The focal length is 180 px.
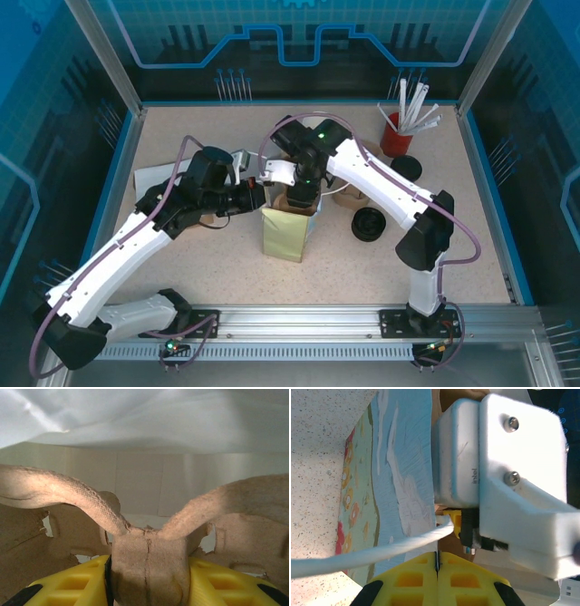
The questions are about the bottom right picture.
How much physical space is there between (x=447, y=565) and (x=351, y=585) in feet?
0.939

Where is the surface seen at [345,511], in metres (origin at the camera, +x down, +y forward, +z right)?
(0.020, 0.248, -0.127)

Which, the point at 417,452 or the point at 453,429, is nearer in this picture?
the point at 453,429

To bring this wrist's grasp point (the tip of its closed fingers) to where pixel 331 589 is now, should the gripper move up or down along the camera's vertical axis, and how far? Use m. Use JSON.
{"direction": "down", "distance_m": 0.110}

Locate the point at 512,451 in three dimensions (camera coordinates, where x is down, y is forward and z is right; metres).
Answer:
(-0.016, 0.063, 0.028)

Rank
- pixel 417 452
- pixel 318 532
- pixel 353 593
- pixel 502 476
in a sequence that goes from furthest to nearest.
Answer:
pixel 353 593 → pixel 318 532 → pixel 417 452 → pixel 502 476

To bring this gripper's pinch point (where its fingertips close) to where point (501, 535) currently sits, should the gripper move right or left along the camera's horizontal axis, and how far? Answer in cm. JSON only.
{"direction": "right", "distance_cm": 2.0}

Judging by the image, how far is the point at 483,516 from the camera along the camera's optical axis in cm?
6.1

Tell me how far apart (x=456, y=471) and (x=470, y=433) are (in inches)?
0.55

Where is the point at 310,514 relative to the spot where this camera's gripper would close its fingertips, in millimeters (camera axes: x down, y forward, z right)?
(-8, 173, -192)

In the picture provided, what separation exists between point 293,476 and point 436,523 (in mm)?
283

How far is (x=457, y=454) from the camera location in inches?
2.39

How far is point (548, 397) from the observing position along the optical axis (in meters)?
0.636

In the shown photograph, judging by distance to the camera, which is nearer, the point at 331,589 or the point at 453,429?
the point at 453,429

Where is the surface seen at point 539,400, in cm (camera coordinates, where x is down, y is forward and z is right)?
(-37.0, 66.2, 39.7)

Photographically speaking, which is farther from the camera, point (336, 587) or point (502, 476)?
point (336, 587)

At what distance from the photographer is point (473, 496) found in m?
0.061

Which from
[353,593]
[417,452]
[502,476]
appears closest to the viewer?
[502,476]

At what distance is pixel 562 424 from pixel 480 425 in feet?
2.424

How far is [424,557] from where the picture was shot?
8.2 centimetres

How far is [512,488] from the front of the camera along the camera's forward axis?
0.198 feet

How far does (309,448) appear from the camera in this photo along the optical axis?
0.897ft

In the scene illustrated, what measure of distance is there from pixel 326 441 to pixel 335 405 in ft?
0.222

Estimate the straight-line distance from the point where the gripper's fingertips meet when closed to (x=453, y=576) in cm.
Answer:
2.7

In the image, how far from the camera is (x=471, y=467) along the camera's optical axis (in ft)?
0.200

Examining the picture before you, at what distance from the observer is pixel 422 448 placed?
8.1 centimetres

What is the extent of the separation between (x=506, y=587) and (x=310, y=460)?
0.320m
